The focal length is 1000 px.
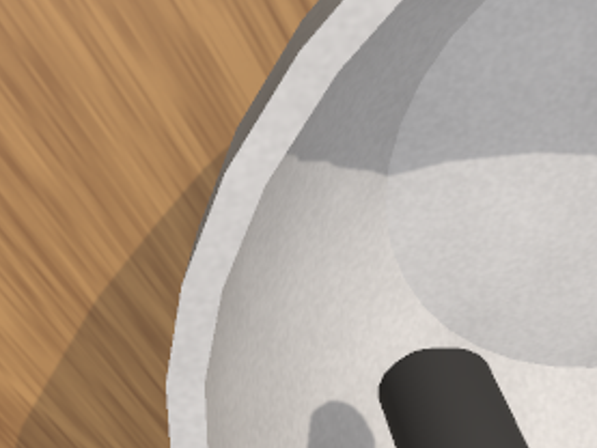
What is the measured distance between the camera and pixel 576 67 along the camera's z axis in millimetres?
105

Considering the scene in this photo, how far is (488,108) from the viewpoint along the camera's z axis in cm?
10.6

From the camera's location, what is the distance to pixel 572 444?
13.0 centimetres

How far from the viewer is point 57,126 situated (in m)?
0.101

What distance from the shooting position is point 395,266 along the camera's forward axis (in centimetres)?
11.5
